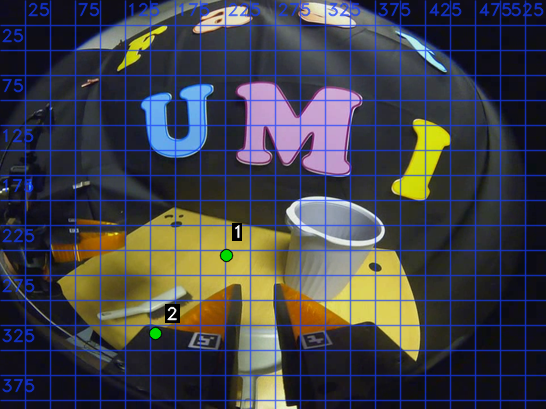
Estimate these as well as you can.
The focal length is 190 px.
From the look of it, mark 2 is 5 centimetres from the camera.
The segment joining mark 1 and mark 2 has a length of 51 centimetres.
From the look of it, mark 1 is 54 centimetres from the camera.
